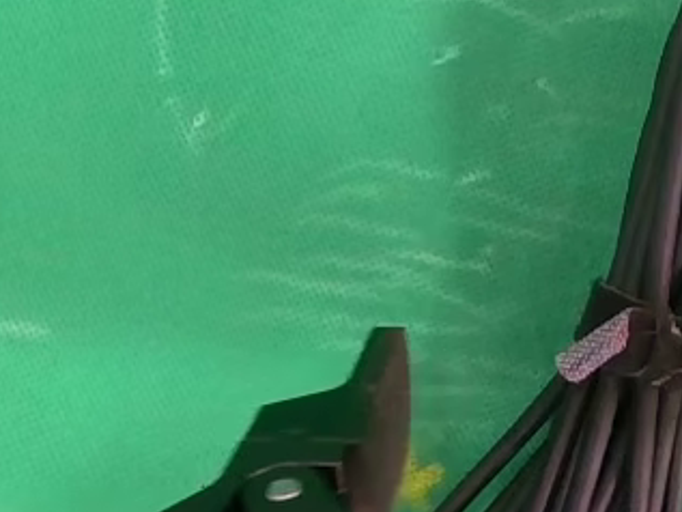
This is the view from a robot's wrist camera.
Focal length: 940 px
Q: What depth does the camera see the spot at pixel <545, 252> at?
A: ~16.6 centimetres
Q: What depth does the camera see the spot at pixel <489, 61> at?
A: ~16.5 centimetres
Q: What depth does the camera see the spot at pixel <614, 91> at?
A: ~16.0 centimetres
